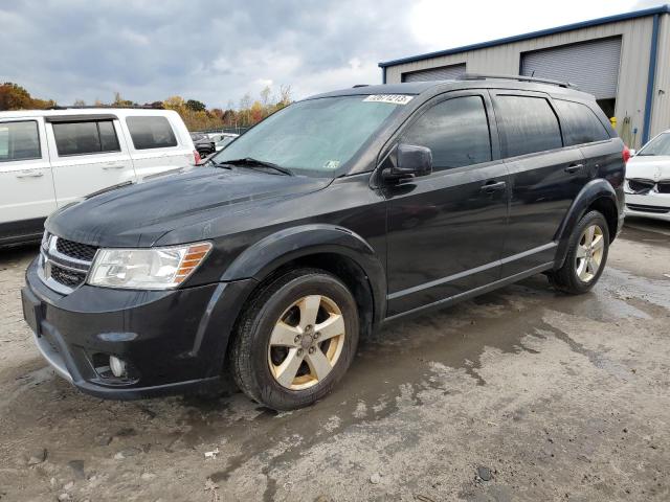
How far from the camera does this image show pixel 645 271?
5.70m

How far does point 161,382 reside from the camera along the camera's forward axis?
2396mm

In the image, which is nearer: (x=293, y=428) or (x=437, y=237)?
(x=293, y=428)

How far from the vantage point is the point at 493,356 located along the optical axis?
3527 mm

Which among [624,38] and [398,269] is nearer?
[398,269]

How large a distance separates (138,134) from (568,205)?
533 cm

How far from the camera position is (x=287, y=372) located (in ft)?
8.86

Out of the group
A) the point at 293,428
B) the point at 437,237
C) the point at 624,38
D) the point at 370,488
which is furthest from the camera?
the point at 624,38

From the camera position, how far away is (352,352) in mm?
2980

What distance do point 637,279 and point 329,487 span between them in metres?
4.44

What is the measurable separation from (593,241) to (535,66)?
14178 millimetres

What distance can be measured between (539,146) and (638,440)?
2246 millimetres

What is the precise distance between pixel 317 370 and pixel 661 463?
1.65m

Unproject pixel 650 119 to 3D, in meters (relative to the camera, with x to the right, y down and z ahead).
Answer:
(8.40, -3.50, 14.11)

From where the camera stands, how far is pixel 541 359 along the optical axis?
3.47 m

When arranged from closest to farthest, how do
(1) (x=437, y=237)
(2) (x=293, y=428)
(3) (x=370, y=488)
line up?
1. (3) (x=370, y=488)
2. (2) (x=293, y=428)
3. (1) (x=437, y=237)

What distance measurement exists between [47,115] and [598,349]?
6211 millimetres

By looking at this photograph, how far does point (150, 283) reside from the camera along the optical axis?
232cm

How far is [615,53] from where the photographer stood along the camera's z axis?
1480 cm

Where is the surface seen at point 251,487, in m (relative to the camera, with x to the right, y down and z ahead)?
(-0.35, 1.00, 2.25)

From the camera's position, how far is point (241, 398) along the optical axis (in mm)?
2961

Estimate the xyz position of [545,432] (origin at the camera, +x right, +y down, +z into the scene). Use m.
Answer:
(1.05, 0.90, 2.63)

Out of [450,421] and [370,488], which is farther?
[450,421]
